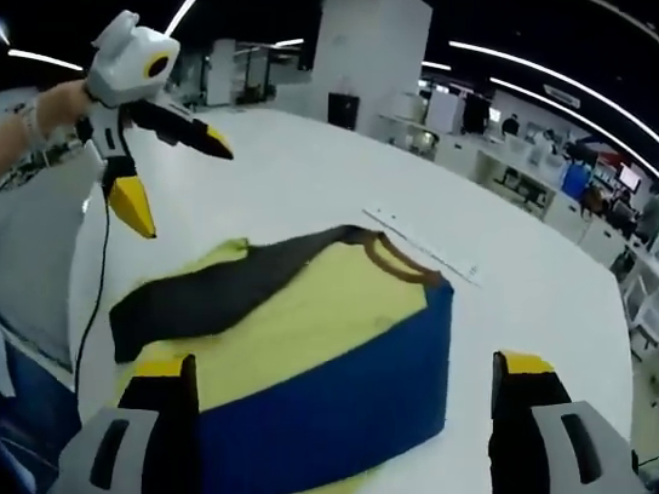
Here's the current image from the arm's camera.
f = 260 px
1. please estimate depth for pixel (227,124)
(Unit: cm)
118.6 cm
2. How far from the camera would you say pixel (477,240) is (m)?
0.502 m
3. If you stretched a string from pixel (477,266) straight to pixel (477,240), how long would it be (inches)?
4.3 in
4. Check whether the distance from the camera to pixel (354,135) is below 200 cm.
Yes
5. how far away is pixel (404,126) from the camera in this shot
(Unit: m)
2.755 m
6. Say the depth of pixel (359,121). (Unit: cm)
274.8 cm
